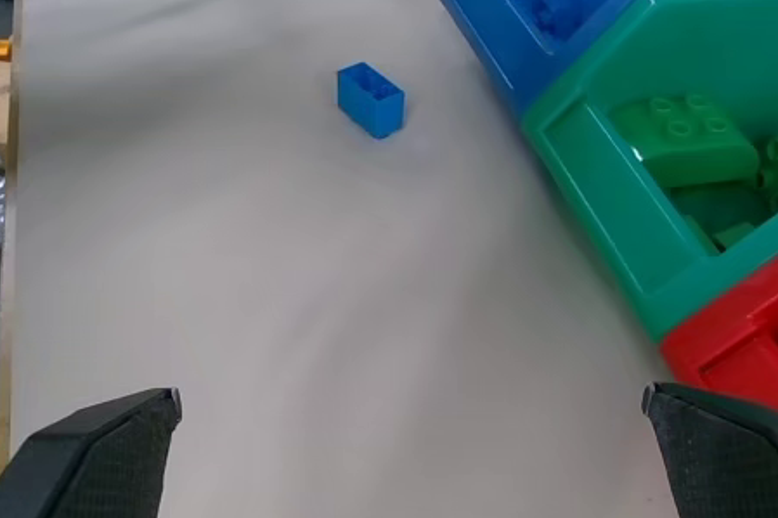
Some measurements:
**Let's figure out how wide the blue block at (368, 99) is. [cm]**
2.4

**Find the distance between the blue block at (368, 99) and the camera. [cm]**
31.5

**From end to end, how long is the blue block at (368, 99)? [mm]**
39

